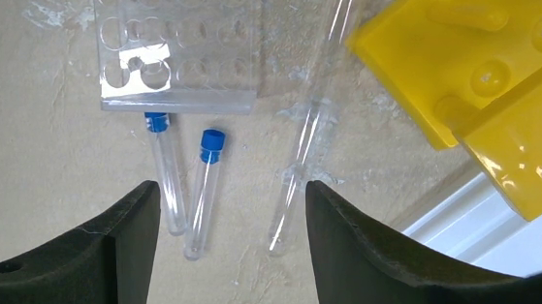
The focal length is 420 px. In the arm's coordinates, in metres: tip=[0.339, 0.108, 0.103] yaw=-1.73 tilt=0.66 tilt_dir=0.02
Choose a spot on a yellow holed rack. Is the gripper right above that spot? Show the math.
Yellow holed rack: at (512, 28)
Spot straight below the gripper: (257, 132)
Gap right in the picture ≈ 0.120 m
Gap up in the picture ≈ 0.057 m
Picture right, in the arm's axes = (cos(yaw), sin(yaw)) = (cos(-1.73), sin(-1.73)) = (-0.159, -0.987)
Picture up, in the arm's axes = (-sin(yaw), cos(yaw)) = (0.987, -0.159)
Move = gap right * picture right + gap up * picture up = 0.120 * (-0.159, -0.987) + 0.057 * (0.987, -0.159) = (0.037, -0.128) m
New position = tip + move = (0.339, 0.108) + (0.037, -0.128) = (0.376, -0.020) m
Length of the move = sqrt(0.037^2 + (-0.128)^2) = 0.133 m
Lined up (within 0.02 m)? 0.133 >= 0.02, so no
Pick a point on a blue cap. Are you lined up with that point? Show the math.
Blue cap: at (212, 141)
Spot straight below the gripper: (257, 132)
Gap right in the picture ≈ -0.024 m
Gap up in the picture ≈ -0.003 m
Picture right, in the arm's axes = (cos(yaw), sin(yaw)) = (cos(-1.73), sin(-1.73)) = (-0.159, -0.987)
Picture up, in the arm's axes = (-sin(yaw), cos(yaw)) = (0.987, -0.159)
Move = gap right * picture right + gap up * picture up = -0.024 * (-0.159, -0.987) + (-0.003) * (0.987, -0.159) = (0.001, 0.024) m
New position = tip + move = (0.339, 0.108) + (0.001, 0.024) = (0.340, 0.132) m
Length of the move = sqrt(0.001^2 + 0.024^2) = 0.024 m
Lined up (within 0.02 m)? 0.024 >= 0.02, so no
